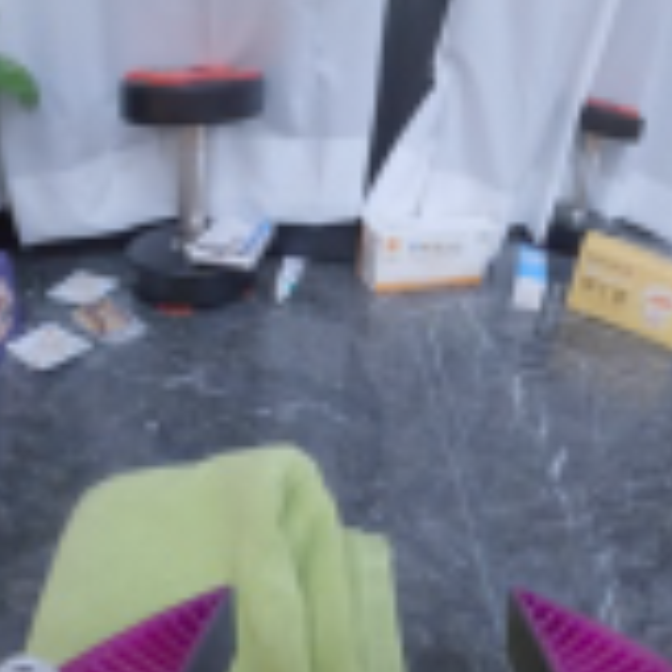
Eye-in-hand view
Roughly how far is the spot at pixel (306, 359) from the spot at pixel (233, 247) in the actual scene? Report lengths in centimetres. My estimate is 16cm.
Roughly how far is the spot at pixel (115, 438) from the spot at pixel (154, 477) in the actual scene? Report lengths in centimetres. My estimate is 14cm.
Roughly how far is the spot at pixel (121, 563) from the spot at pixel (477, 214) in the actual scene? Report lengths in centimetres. My estimate is 64cm.
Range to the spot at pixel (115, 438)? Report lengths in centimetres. Around 47cm.
